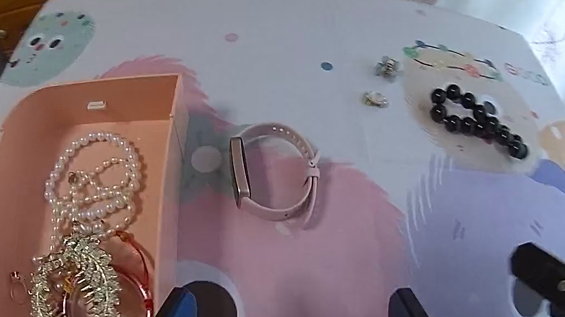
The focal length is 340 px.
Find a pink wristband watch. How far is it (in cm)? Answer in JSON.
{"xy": [267, 129], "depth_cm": 25.0}
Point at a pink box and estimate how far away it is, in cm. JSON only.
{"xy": [143, 109], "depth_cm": 22.5}
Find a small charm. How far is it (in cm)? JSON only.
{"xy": [374, 99], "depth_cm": 27.6}
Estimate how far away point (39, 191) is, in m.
0.197
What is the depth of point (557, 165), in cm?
29.4
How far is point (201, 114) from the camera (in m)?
0.251
